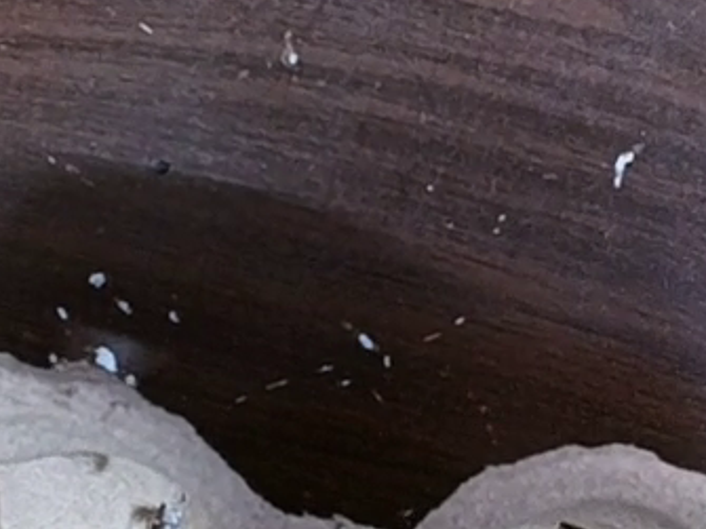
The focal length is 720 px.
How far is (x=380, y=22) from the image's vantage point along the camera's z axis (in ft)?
0.40

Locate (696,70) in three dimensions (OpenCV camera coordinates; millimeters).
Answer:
(63, -36, 118)

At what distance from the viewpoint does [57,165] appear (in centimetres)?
12.6

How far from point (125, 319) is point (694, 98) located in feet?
0.37

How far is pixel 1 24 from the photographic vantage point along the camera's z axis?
0.12 m

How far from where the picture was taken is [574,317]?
12.5 centimetres

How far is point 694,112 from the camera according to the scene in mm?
119

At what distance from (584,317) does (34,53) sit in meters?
0.11

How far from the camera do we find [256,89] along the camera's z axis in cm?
12.3

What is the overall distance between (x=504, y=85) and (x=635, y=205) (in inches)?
1.23

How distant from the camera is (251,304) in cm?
12.7

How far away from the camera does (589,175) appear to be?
12.2 cm

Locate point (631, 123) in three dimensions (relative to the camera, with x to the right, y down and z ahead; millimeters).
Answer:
(50, -26, 120)

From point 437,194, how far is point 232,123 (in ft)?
0.12

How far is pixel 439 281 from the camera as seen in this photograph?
125 mm

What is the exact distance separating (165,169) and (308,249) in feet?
0.10

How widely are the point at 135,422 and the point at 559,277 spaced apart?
0.08 m

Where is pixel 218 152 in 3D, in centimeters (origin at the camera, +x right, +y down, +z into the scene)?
(-2.4, -2.0, 12.5)
